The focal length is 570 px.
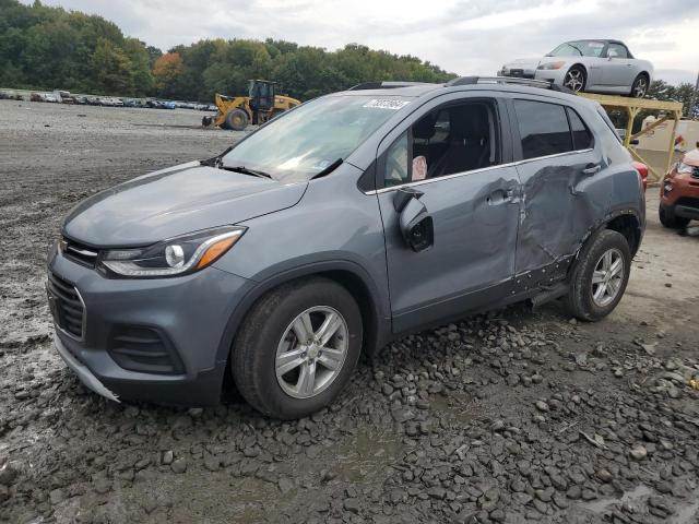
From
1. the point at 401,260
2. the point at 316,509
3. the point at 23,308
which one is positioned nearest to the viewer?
the point at 316,509

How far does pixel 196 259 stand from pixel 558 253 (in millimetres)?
2758

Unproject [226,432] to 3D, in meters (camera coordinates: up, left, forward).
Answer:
(-0.89, 0.64, 2.98)

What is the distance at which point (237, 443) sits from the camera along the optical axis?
2904mm

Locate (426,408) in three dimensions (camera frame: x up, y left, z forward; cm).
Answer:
(-85, -44, 329)

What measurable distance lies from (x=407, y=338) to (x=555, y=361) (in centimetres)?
103

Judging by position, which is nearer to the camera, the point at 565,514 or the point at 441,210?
the point at 565,514

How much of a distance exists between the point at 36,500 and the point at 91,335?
28.7 inches

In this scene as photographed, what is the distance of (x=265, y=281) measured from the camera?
2703 mm

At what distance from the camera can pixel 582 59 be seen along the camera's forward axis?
12188 millimetres

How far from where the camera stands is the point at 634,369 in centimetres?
390

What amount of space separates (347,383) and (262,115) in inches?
1162

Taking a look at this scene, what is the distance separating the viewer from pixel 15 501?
2.44 m

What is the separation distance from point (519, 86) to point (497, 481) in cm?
275

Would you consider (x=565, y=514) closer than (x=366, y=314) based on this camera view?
Yes

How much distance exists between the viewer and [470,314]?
3.81 m

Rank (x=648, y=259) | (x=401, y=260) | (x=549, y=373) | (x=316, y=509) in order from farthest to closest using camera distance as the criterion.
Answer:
(x=648, y=259)
(x=549, y=373)
(x=401, y=260)
(x=316, y=509)

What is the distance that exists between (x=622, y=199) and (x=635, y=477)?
2.50 m

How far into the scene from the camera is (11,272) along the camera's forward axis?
5266 mm

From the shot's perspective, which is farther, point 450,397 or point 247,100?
point 247,100

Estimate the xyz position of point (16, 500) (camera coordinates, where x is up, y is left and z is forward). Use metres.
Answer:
(-1.02, 1.42, 2.45)

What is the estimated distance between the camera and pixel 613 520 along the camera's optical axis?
8.16ft

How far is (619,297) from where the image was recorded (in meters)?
4.86
